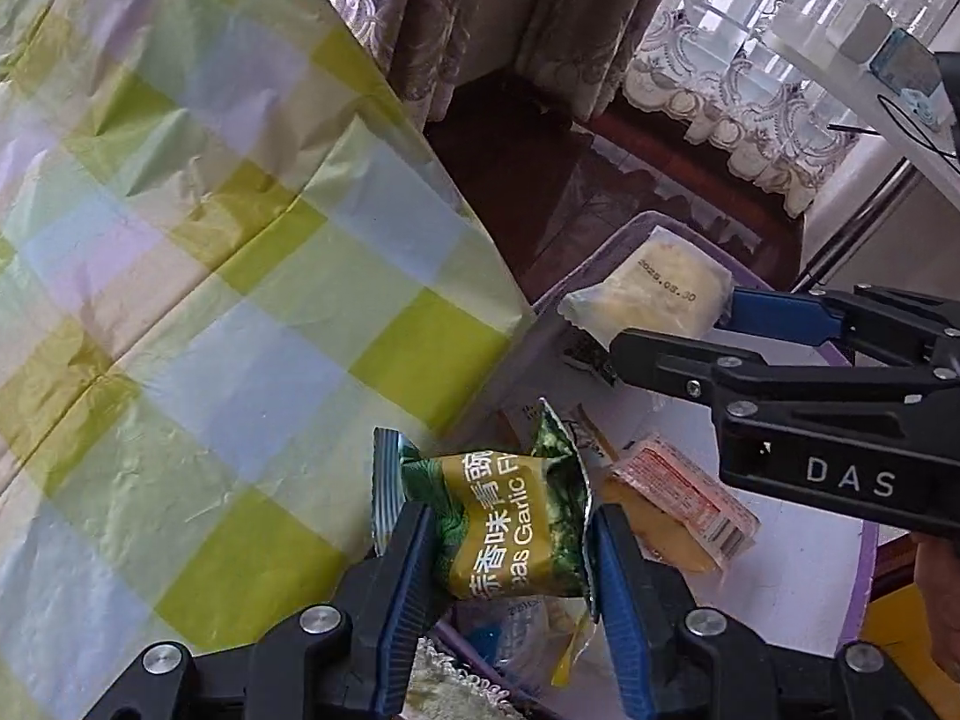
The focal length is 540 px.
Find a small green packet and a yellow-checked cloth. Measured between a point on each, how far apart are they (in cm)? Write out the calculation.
Small green packet: pixel (511, 515), depth ≈ 11.9 cm
Yellow-checked cloth: pixel (139, 244), depth ≈ 19.6 cm
Gap across the image ≈ 18.8 cm
Depth gap = 19.6 - 11.9 = 7.7 cm
Total distance = √(gap across the image² + depth gap²) = √(18.8² + 7.7²) = 20.3 cm
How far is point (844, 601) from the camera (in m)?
0.27
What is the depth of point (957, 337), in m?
0.13
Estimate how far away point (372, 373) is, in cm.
20.5
